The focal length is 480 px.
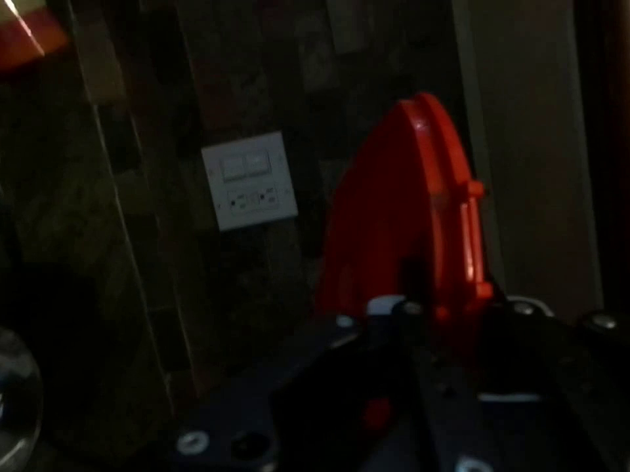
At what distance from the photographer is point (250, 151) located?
2.380 feet

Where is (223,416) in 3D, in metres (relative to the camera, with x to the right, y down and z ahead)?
(-0.017, 0.033, 0.090)

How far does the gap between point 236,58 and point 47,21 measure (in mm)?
249

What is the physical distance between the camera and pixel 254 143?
2.372 feet

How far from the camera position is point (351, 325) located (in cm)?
11.7

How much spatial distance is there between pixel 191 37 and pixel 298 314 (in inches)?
17.20

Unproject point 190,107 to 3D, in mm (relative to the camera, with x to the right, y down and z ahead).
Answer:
(-176, -184, 701)

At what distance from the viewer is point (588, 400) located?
0.08 metres

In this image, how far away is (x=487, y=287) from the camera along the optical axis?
13.5cm

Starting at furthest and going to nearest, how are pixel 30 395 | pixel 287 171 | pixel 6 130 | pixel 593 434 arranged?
1. pixel 287 171
2. pixel 6 130
3. pixel 30 395
4. pixel 593 434

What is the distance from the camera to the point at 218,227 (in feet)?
2.46

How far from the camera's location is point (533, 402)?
9.1 cm

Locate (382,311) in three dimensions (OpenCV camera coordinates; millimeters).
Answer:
(19, 21, 132)

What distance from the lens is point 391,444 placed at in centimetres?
8.3

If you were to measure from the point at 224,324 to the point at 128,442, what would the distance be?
210 millimetres

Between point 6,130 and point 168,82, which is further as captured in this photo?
point 168,82

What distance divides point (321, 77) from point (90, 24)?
1.019 ft

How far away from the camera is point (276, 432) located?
0.289 feet

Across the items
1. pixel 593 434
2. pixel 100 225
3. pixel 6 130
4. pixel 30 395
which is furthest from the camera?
pixel 100 225

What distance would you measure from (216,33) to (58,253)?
1.156ft

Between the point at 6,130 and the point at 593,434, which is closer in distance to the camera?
the point at 593,434

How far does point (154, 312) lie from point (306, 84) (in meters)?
0.42

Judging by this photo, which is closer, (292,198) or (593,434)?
(593,434)
